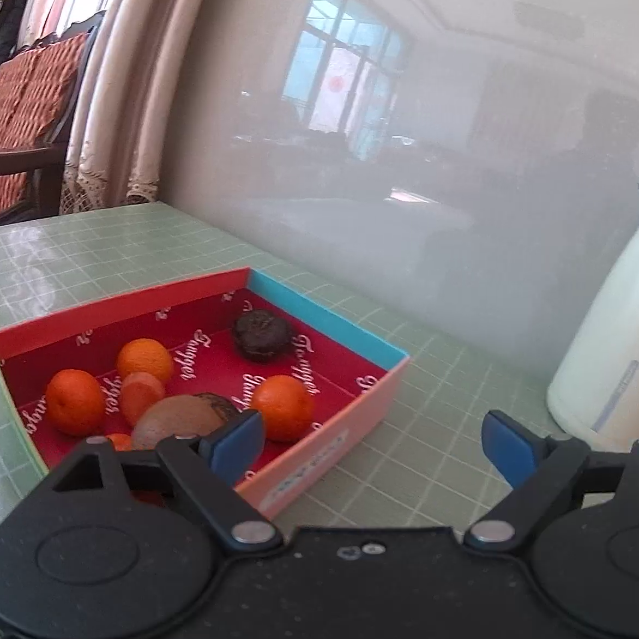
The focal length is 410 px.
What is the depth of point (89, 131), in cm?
52.5
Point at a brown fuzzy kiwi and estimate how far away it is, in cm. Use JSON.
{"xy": [176, 424], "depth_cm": 16.6}
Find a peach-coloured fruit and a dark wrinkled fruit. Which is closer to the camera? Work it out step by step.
Peach-coloured fruit: pixel (141, 393), depth ~ 20.7 cm
Dark wrinkled fruit: pixel (261, 335), depth ~ 31.1 cm
Depths: 20.7 < 31.1
Closer to the camera: peach-coloured fruit
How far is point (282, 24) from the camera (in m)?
0.502
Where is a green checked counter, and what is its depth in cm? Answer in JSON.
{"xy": [438, 456], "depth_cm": 28.3}
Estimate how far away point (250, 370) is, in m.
0.306
